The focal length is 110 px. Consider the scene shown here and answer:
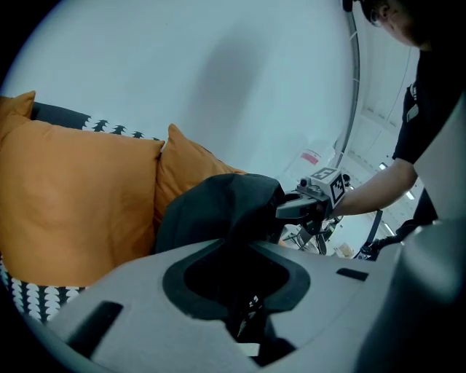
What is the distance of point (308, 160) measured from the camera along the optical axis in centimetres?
83.2

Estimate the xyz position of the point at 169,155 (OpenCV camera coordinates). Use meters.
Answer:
(-0.159, -0.080, 0.250)

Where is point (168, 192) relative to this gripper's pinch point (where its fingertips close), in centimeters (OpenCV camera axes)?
(-17.4, -4.1, 15.2)

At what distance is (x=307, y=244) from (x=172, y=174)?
5.010ft

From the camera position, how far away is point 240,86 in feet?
1.204

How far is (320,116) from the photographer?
2.487 feet

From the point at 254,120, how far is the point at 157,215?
1.916 ft

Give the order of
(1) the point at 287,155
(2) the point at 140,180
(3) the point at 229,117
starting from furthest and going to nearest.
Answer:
(1) the point at 287,155 > (3) the point at 229,117 > (2) the point at 140,180

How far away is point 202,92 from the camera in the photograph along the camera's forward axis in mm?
333

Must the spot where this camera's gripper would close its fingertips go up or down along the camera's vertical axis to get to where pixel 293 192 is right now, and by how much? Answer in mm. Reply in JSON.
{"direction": "up", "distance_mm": 39}

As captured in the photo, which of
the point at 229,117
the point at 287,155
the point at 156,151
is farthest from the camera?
the point at 287,155

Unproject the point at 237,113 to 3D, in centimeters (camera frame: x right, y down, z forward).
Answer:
(2.1, -33.3, 44.4)

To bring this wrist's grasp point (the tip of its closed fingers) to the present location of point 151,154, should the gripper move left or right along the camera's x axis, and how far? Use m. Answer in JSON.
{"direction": "left", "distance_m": 0.214}

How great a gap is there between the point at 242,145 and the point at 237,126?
11.6cm

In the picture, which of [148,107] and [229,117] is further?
[229,117]

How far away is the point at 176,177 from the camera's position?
0.264 m

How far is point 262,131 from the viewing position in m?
0.581

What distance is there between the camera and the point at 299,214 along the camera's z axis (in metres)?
0.205

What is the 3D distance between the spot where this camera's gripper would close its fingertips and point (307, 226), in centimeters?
22.3

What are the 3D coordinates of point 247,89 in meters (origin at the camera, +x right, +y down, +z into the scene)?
(0.065, -0.427, 0.386)

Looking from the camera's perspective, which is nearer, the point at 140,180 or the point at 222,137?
the point at 140,180

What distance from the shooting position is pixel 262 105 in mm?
469

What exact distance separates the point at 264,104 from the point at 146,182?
606 mm

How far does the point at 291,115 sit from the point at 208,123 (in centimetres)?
57.0

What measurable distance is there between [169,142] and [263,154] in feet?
1.996

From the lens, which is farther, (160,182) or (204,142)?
(204,142)

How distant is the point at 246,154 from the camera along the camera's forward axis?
0.636 meters
